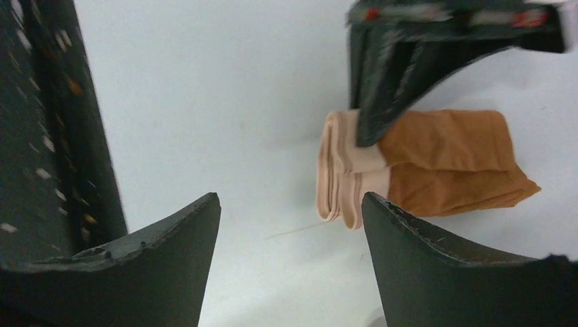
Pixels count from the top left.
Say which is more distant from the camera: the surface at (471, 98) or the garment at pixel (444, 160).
the surface at (471, 98)

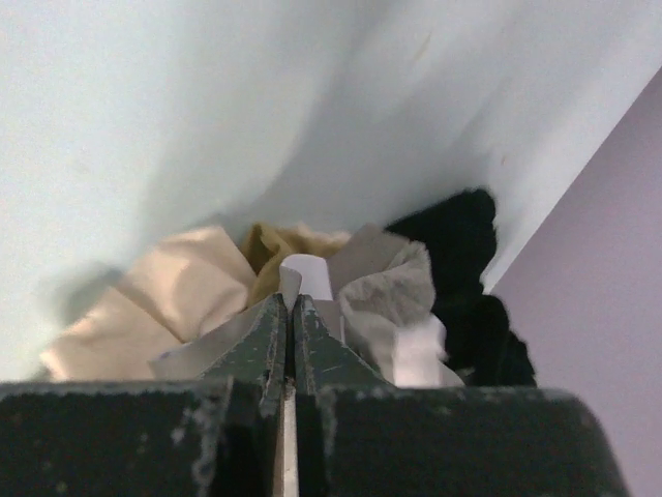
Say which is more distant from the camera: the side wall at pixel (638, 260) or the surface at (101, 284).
the side wall at pixel (638, 260)

